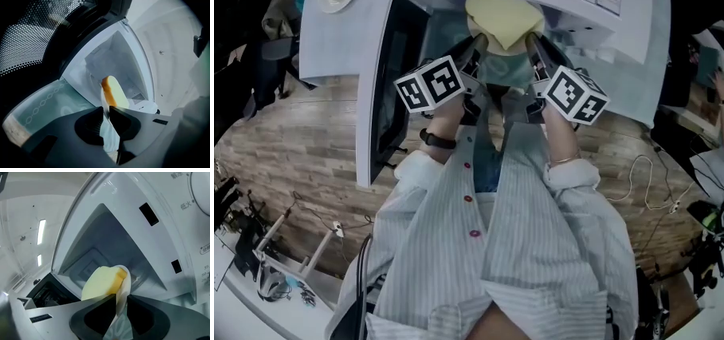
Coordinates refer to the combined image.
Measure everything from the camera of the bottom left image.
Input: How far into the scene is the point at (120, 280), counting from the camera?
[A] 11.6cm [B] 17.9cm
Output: A
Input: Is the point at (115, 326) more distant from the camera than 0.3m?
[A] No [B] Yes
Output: A
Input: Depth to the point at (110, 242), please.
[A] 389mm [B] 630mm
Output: A
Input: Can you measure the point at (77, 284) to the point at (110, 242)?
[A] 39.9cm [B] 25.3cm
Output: B
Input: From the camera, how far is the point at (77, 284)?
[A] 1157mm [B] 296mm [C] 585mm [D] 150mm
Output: B
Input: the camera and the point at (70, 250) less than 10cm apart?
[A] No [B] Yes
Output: A
